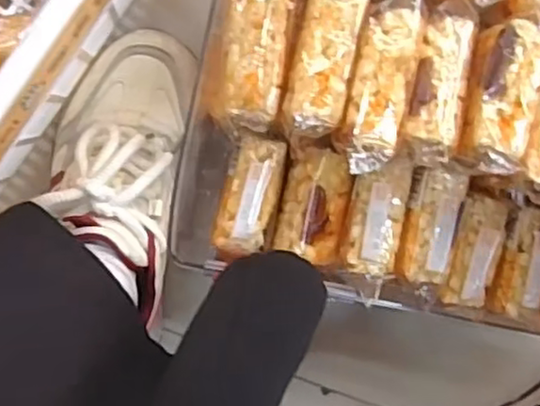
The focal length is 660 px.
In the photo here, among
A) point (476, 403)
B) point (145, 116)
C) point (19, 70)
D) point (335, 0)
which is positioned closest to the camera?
point (19, 70)

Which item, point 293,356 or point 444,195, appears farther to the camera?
point 444,195

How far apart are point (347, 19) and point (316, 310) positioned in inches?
6.43

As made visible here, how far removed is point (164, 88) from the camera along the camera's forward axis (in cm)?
45.4

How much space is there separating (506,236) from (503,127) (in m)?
0.10

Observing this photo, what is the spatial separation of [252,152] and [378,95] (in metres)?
0.09

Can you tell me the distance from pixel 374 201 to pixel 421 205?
3.2 centimetres

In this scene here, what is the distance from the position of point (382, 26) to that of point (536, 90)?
9.2 centimetres

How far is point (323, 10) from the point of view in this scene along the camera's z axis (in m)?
0.36

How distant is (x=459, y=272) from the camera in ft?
1.42

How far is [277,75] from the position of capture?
36.9 cm

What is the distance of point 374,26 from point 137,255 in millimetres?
192

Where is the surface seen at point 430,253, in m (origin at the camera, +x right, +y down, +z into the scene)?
(0.103, 0.032, 0.421)

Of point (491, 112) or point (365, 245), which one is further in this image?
point (365, 245)

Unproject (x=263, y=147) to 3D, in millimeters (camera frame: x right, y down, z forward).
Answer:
(-4, -35, 412)

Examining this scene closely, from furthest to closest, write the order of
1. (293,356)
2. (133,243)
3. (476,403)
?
(476,403) → (133,243) → (293,356)

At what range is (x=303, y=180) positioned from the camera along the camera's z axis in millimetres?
421

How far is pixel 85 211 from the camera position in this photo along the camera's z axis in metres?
0.40

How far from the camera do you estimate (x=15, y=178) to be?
0.50 meters

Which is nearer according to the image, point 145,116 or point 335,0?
point 335,0

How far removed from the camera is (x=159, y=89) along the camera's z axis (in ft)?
1.49

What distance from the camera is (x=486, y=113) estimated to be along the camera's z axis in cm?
35.6

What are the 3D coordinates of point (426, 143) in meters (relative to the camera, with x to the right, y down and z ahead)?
(0.087, -0.033, 0.364)
